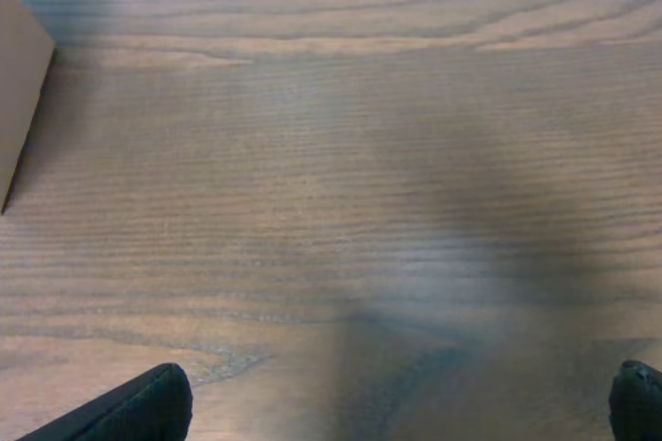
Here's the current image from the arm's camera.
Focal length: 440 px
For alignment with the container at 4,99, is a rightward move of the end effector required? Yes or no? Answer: no
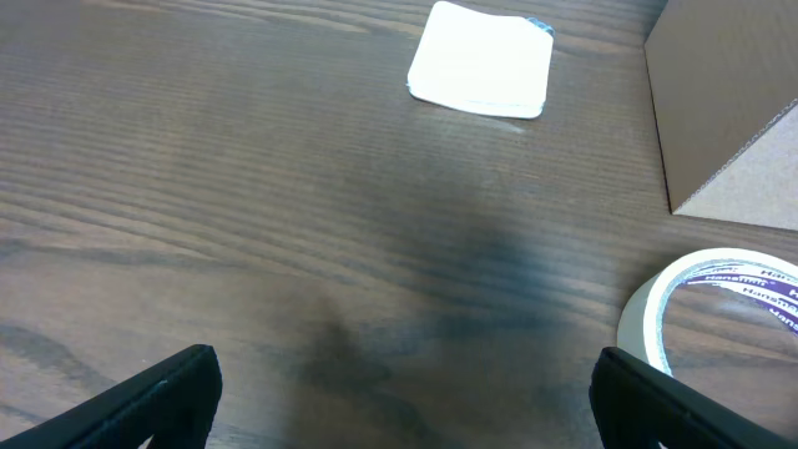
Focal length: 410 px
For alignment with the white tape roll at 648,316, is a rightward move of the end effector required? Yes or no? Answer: yes
